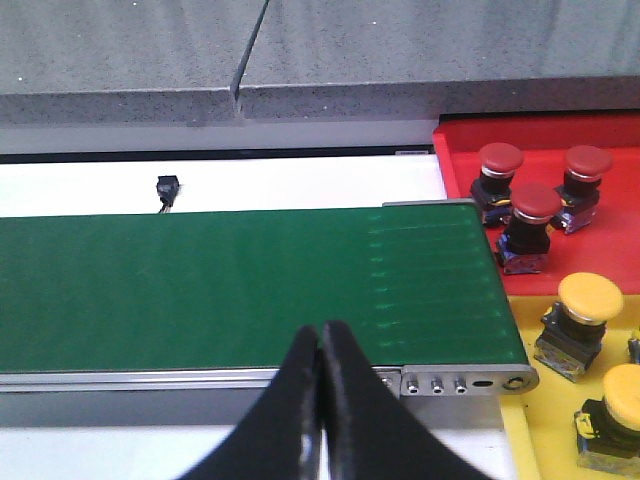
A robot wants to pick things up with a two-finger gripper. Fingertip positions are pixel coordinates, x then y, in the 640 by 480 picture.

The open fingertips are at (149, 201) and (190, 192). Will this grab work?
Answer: No

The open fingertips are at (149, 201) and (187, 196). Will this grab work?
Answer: No

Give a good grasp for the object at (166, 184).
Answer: [[144, 186], [191, 195]]

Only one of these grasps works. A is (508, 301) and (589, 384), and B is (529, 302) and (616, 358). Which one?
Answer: B

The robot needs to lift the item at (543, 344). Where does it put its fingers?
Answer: [[533, 301], [625, 343]]

